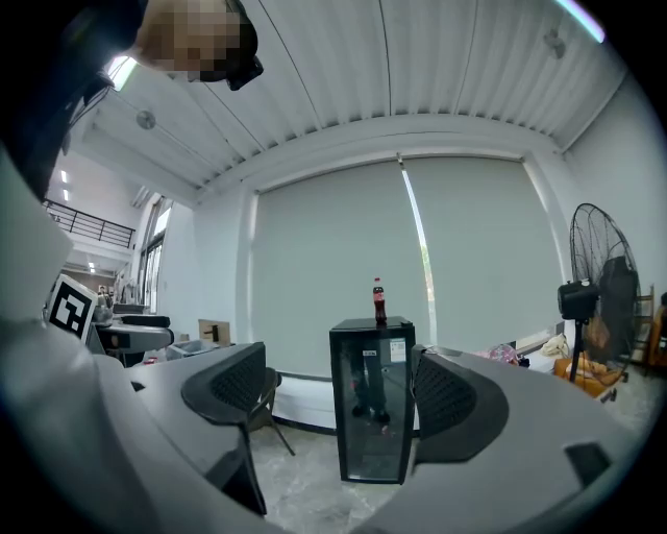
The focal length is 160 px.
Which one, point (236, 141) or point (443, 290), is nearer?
point (443, 290)

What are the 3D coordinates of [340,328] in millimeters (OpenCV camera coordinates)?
(25, 278, 717)

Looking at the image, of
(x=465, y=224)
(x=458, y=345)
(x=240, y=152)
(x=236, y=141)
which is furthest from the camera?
(x=240, y=152)

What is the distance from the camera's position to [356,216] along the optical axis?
1.335 metres

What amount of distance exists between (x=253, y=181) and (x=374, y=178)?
52.69 inches

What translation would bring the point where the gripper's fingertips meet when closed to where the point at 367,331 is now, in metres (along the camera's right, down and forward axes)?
(0.143, 0.206, 0.519)

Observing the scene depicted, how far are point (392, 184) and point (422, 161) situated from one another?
1.446 feet

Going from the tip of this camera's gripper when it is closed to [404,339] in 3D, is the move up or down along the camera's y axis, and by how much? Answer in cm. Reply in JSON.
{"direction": "down", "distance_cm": 23.2}

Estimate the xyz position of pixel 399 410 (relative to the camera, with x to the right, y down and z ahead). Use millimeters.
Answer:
(284, 620, 522)

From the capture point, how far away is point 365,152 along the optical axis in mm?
1305

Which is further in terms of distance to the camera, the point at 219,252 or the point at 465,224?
the point at 219,252

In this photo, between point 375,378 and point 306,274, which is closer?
point 375,378

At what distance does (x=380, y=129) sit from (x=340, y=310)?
5.542 ft

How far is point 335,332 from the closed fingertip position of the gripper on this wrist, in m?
0.599

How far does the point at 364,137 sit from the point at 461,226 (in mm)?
1192

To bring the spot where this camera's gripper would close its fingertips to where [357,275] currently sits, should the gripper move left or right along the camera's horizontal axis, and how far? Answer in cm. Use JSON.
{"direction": "right", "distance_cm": 19.3}

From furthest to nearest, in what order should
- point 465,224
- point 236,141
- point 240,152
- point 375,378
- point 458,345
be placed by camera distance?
point 240,152 > point 236,141 > point 465,224 > point 458,345 > point 375,378

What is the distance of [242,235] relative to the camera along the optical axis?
147.4cm

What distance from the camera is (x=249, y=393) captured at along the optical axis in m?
0.061

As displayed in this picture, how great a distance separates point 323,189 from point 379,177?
21.96 inches

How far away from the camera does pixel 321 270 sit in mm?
1344

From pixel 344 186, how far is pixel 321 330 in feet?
4.389

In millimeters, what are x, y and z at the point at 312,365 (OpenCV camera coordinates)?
(-200, 845, 1247)

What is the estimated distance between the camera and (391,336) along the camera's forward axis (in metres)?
0.593

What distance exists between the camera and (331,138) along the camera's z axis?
125.9 cm

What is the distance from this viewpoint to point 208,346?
115.2cm

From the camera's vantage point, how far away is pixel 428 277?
1.118 meters
